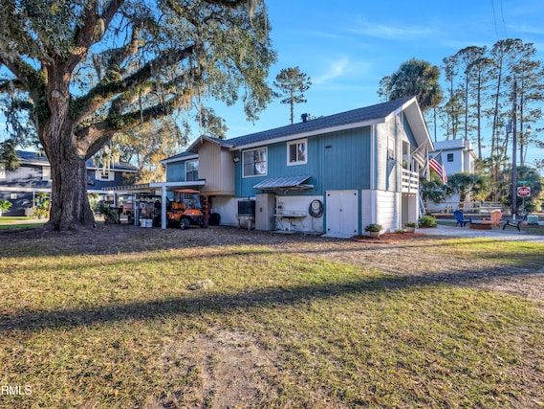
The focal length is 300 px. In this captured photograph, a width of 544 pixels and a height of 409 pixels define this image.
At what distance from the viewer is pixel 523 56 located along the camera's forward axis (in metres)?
31.8

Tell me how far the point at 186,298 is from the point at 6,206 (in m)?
28.3

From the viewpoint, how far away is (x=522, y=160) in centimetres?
3787

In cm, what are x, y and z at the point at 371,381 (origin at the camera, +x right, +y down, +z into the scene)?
(84, 149, 256)

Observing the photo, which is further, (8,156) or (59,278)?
(8,156)

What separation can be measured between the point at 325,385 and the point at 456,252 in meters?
8.28

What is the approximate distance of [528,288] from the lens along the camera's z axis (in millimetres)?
5432

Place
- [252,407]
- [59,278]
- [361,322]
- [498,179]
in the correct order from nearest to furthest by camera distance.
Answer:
[252,407] < [361,322] < [59,278] < [498,179]

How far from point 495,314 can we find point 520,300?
1034 mm

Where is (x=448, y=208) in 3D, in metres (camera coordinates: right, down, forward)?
(14.86, 0.33, 25.83)

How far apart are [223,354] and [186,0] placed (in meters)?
11.2

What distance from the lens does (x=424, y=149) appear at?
57.1 feet

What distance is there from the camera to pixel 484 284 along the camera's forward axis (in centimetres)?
570

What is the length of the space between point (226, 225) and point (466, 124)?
118ft

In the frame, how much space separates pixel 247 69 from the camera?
1149cm

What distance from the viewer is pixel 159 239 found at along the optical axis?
1030 cm

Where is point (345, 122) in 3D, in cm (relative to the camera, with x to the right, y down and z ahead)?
(299, -335, 1237)

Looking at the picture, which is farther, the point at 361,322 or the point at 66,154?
the point at 66,154

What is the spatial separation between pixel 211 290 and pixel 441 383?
3340 millimetres

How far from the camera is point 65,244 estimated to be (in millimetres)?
8531

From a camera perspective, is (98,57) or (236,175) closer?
(98,57)

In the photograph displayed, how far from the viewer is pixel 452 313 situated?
4.15m

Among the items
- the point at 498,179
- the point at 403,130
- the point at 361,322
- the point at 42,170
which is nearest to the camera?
the point at 361,322
